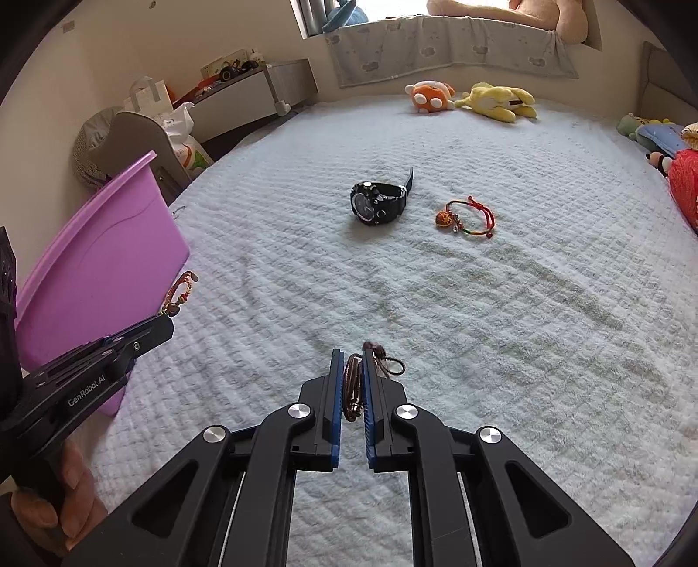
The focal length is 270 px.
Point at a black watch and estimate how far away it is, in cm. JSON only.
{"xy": [378, 202], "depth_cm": 29.8}
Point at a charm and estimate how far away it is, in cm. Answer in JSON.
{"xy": [469, 216], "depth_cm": 28.6}
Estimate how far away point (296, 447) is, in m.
0.068
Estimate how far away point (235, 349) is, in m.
0.241
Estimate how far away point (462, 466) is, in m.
0.066
